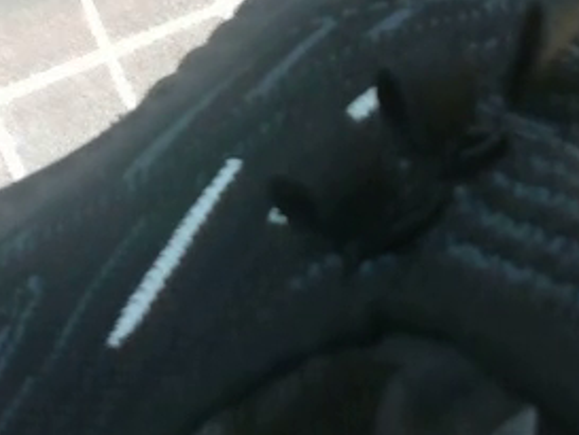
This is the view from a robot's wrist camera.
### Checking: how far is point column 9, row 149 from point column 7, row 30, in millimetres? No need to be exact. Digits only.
35

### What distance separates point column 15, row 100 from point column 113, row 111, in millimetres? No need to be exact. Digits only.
29

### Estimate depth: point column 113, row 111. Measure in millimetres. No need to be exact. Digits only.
370

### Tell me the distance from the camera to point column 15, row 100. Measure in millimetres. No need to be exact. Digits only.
362

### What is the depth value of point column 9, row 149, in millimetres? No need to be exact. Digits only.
360

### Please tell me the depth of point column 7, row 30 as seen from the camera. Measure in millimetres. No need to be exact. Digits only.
363

